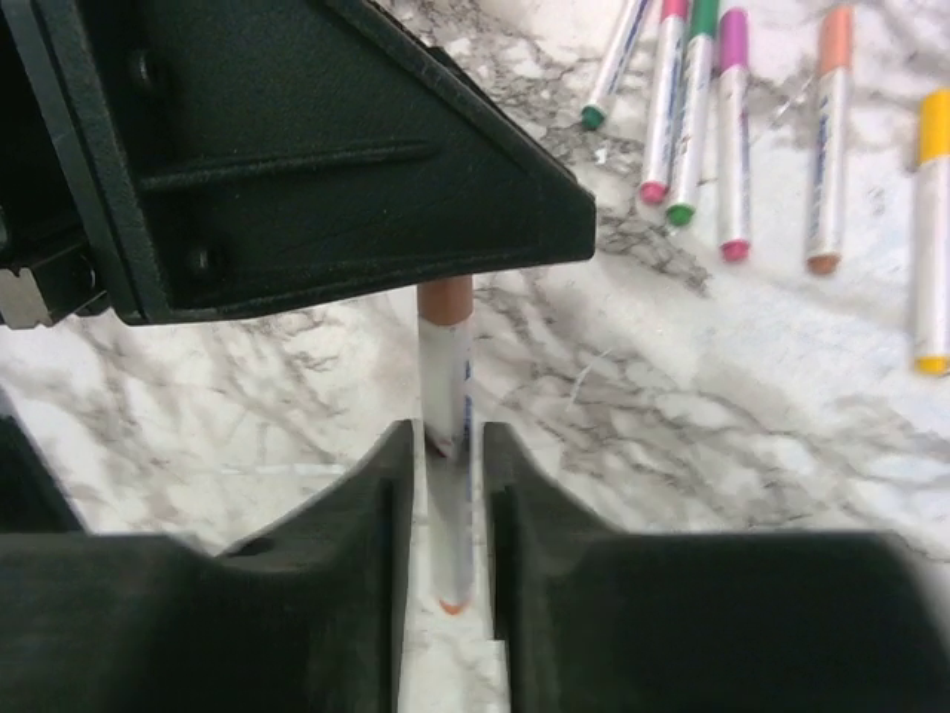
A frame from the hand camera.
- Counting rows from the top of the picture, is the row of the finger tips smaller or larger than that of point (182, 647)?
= Smaller
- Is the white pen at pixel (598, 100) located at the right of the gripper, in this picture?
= Yes
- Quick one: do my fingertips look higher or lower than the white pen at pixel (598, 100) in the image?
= Lower
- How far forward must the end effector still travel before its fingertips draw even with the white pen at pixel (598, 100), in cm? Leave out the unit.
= 20.8
